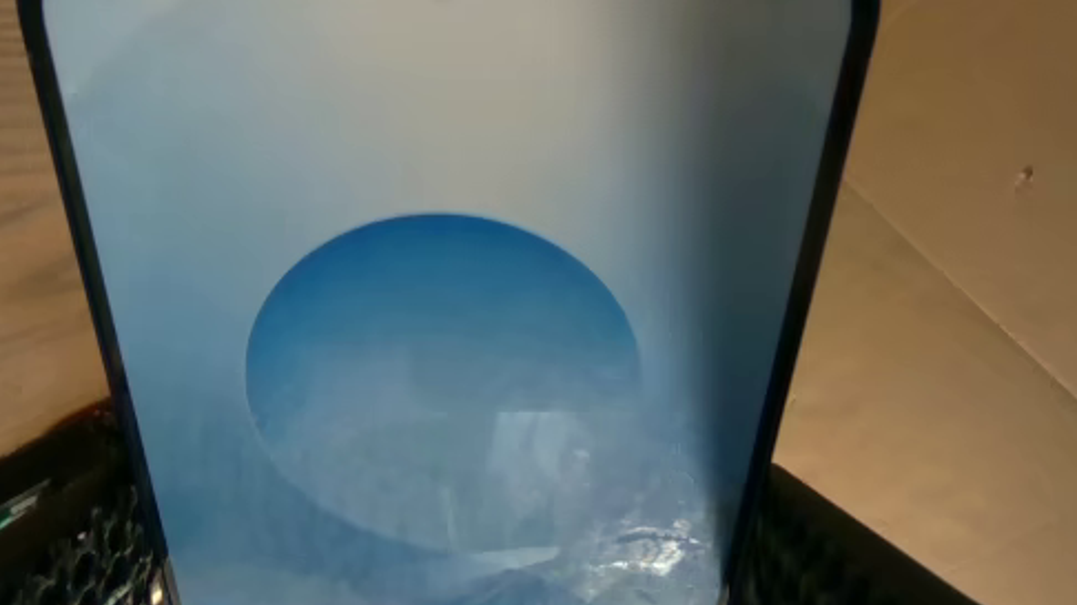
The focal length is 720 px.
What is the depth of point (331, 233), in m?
0.071
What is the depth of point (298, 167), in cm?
6.8
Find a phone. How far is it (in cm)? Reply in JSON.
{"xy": [450, 131], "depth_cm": 6.7}
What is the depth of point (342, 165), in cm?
6.8
